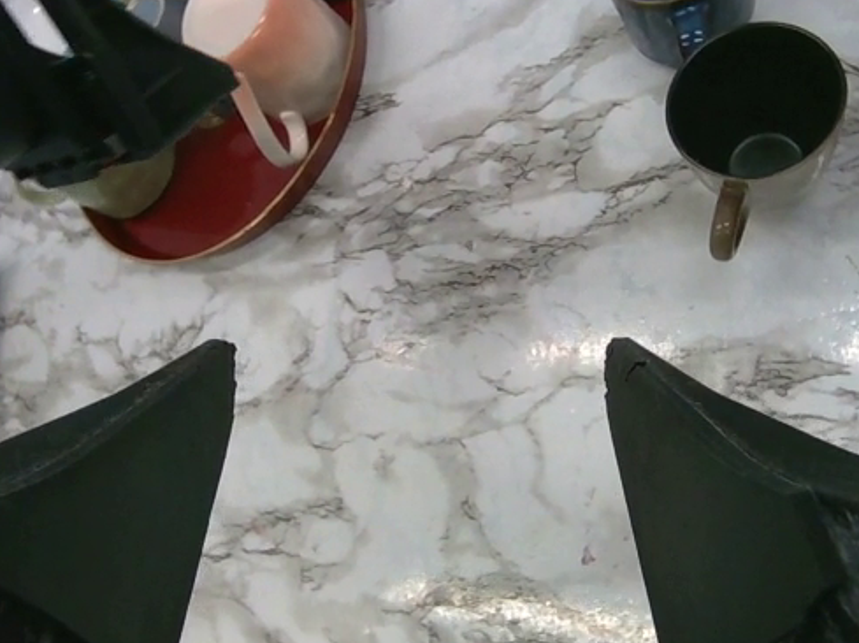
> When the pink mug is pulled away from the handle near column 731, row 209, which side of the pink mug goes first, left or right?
left
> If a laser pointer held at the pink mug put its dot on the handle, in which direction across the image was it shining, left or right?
right
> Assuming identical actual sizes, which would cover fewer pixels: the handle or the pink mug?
the pink mug
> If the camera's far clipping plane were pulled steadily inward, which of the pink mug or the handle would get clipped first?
the pink mug
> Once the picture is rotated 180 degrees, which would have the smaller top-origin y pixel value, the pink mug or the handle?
the handle
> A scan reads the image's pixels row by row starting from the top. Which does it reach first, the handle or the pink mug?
the pink mug
